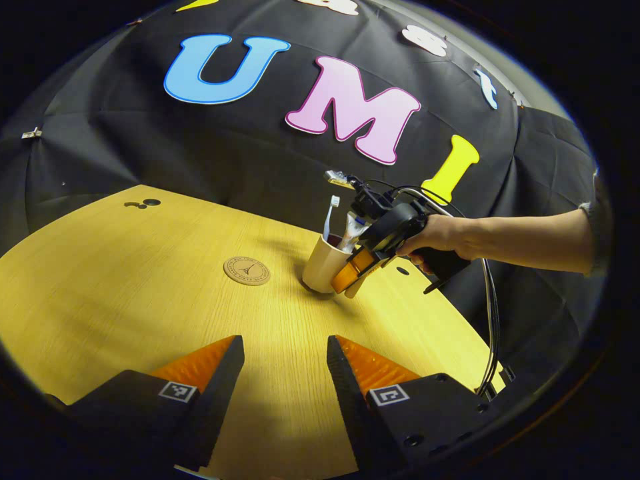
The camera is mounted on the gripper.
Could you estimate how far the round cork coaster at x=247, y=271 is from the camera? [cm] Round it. The camera sees the round cork coaster at x=247, y=271 at a depth of 37 cm.
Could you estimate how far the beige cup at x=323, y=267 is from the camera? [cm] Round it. The camera sees the beige cup at x=323, y=267 at a depth of 37 cm.
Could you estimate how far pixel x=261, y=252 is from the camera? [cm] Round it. The camera sees pixel x=261, y=252 at a depth of 46 cm.
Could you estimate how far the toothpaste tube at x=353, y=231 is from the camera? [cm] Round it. The camera sees the toothpaste tube at x=353, y=231 at a depth of 36 cm.
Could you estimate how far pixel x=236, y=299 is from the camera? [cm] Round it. The camera sees pixel x=236, y=299 at a depth of 29 cm.
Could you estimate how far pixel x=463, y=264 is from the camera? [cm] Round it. The camera sees pixel x=463, y=264 at a depth of 24 cm.
